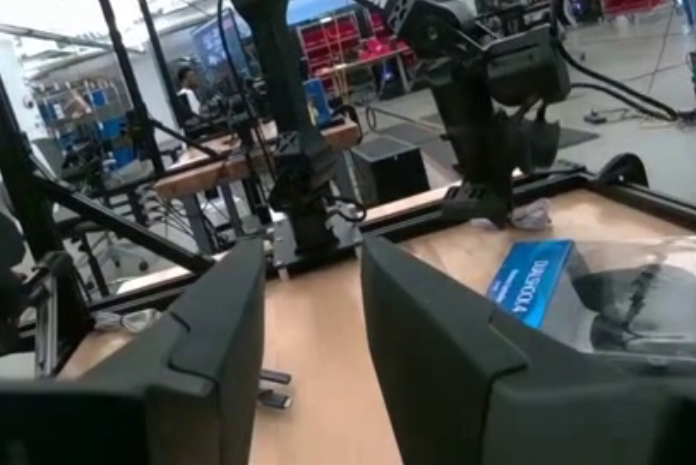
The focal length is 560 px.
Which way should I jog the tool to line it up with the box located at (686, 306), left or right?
Right
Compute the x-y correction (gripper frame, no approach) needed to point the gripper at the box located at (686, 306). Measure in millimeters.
Right 261 mm, down 154 mm
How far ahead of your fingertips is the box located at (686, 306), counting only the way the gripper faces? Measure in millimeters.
Roughly 211 mm
